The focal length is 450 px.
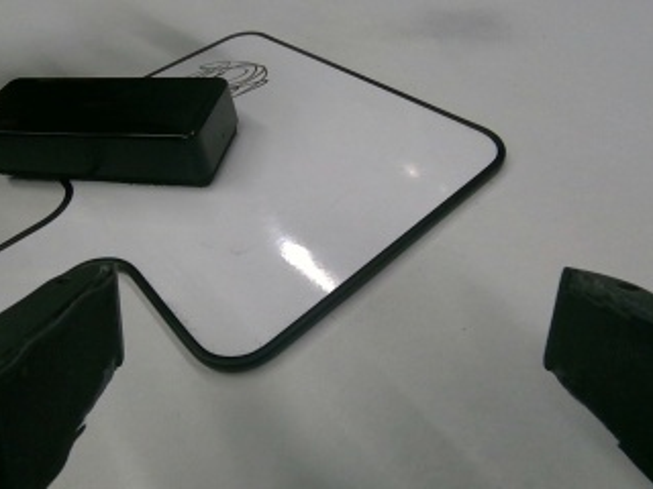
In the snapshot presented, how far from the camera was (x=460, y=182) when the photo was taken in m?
0.19

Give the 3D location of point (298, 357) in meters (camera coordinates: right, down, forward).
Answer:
(-0.009, 0.037, 0.146)

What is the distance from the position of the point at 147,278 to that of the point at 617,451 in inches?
6.24

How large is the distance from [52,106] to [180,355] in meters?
0.14

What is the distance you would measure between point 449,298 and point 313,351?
5.1 cm

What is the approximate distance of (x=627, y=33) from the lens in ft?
0.87

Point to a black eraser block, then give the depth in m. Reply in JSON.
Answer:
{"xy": [101, 115], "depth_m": 0.191}

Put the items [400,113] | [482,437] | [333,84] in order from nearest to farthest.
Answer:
[482,437]
[400,113]
[333,84]

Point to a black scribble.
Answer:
(227, 76)

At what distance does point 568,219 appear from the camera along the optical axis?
179 mm

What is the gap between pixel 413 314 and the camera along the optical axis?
15.5cm

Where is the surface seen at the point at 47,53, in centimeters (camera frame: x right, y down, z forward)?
(-21.2, -14.6, 31.8)

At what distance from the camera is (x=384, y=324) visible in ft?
0.50

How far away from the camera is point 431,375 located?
141 mm

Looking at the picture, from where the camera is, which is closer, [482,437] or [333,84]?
[482,437]

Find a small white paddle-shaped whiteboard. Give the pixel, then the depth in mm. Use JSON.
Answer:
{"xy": [335, 184], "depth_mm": 195}

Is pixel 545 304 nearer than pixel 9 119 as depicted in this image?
Yes

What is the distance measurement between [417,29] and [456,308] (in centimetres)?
21.0

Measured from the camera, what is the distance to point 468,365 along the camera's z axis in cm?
14.2

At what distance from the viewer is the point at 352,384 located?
14.0cm
